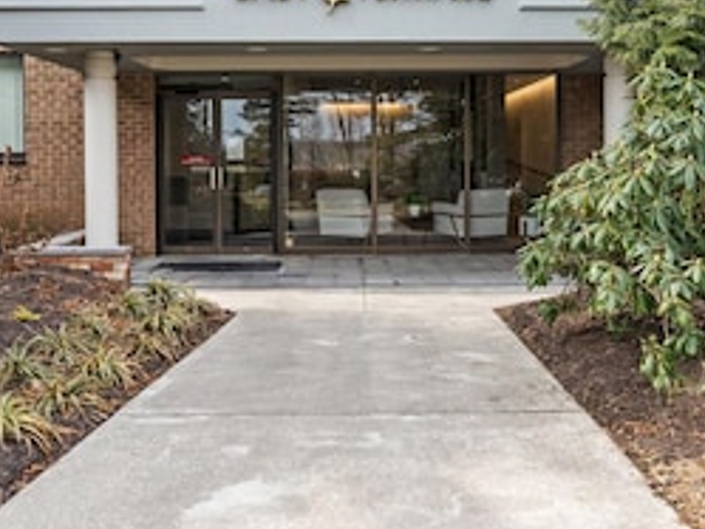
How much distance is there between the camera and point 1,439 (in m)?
4.58

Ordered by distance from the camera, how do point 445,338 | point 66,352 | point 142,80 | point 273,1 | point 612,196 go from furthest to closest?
point 142,80 → point 273,1 → point 445,338 → point 66,352 → point 612,196

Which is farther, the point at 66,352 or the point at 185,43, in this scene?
the point at 185,43

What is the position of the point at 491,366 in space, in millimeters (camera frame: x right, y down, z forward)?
(978, 690, 6367)

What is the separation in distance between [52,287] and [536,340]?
4291 mm

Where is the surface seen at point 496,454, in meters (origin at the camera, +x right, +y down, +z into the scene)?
(0.72, 0.93, 4.58)

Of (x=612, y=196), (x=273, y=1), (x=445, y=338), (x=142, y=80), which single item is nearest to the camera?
(x=612, y=196)

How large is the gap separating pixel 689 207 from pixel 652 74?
1.03 meters

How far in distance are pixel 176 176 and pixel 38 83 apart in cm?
226

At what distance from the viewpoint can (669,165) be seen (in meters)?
4.90

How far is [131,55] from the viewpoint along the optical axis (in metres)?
10.5

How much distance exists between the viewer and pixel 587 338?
680cm

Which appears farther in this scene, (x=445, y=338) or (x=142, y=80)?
(x=142, y=80)

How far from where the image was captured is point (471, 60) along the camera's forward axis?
11.3m

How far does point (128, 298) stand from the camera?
7.53m

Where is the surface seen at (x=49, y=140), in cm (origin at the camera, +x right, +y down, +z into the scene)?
(-413, -173, 1199)

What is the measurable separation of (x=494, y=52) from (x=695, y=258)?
6.18 metres

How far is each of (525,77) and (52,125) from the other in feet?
21.8

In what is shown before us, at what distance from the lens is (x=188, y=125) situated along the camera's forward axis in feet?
41.0

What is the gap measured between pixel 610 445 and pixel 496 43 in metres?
6.18

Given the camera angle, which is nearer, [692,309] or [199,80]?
[692,309]

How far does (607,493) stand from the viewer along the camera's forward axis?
4056 mm

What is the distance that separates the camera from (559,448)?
15.3 feet
